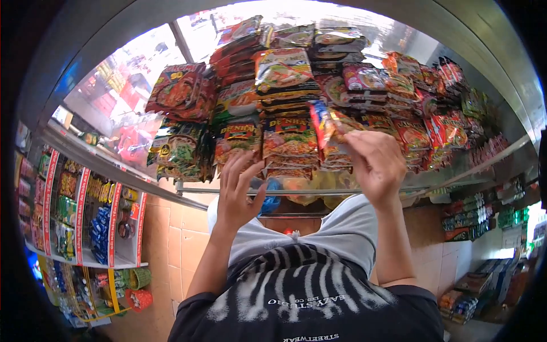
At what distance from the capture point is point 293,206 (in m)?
1.340

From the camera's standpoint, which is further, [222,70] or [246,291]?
[222,70]

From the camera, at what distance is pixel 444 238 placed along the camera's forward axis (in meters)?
0.997

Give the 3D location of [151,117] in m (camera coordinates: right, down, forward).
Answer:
(-1.582, -0.617, 1.577)

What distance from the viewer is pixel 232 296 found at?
261 mm

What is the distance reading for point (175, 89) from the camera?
12.55 inches

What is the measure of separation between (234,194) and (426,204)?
154.5cm

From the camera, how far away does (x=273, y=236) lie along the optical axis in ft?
1.734

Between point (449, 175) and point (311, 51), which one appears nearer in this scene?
point (311, 51)

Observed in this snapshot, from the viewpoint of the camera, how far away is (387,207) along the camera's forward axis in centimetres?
25.7

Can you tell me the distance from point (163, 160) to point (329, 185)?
84.1cm

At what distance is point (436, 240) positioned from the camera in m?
1.004

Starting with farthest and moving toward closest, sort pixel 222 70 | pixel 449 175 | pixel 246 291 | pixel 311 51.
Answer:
1. pixel 449 175
2. pixel 222 70
3. pixel 311 51
4. pixel 246 291

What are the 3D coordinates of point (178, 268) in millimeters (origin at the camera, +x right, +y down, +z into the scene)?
(-795, 738, 985)

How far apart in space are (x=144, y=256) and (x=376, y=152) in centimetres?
166.2

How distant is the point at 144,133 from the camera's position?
3.753ft

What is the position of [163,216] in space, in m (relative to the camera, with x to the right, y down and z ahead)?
(-0.931, 0.358, 1.085)

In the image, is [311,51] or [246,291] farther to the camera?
[311,51]

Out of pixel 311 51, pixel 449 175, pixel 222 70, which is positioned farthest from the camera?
pixel 449 175

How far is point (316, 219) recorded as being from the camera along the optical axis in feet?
3.588

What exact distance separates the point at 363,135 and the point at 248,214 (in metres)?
0.267

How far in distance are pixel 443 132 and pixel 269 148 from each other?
19.22 inches

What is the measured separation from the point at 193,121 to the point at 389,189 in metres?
0.447
